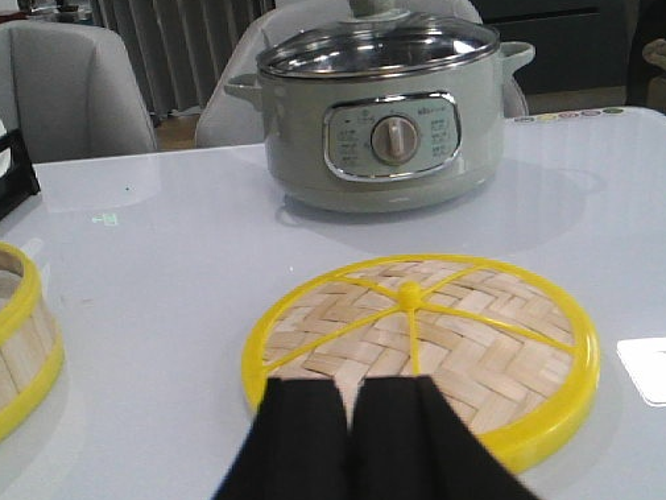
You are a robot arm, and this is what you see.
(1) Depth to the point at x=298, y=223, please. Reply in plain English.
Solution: 63.3 cm or so.
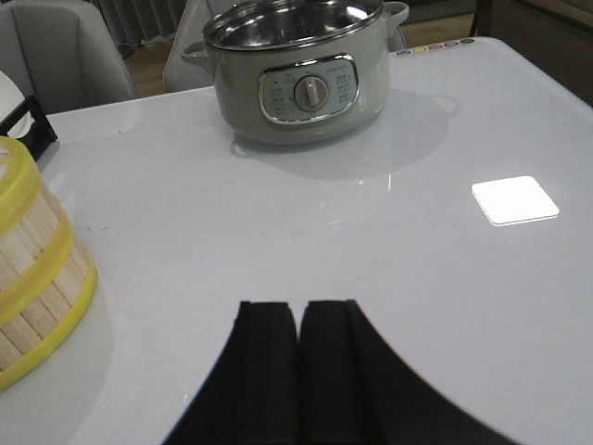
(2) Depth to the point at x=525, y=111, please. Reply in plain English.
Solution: 59.5 cm or so.
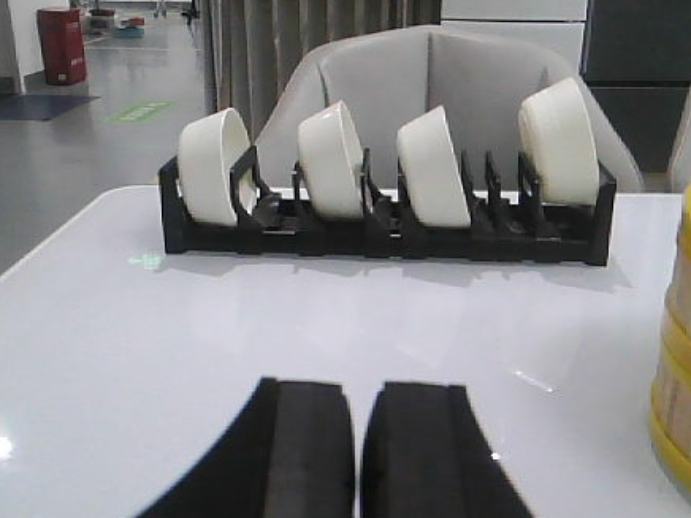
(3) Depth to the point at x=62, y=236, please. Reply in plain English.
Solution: 76.5 cm or so.
